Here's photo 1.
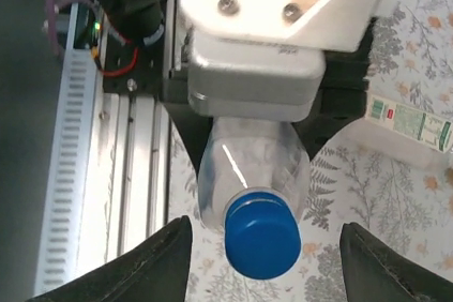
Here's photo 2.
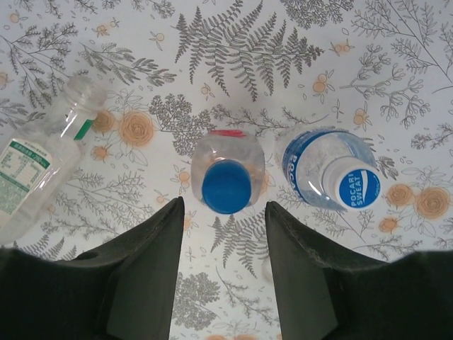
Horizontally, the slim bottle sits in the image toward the left.
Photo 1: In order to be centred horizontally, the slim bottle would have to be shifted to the left.
